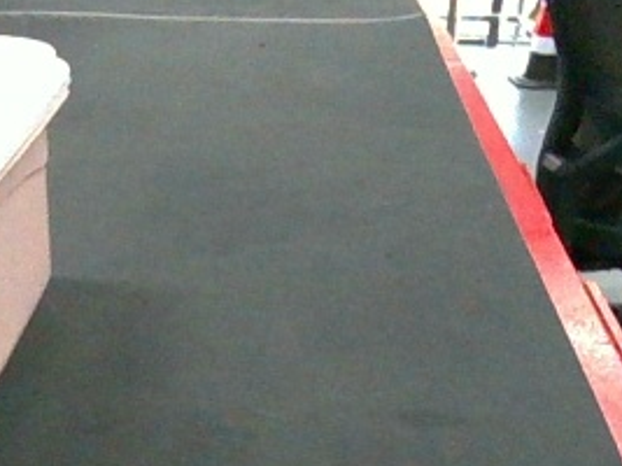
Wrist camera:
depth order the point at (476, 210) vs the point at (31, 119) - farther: The point at (476, 210).
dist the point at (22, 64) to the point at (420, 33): 40.7 inches.
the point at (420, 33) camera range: 59.5 inches.
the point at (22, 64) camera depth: 21.8 inches.
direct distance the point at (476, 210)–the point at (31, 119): 17.5 inches.
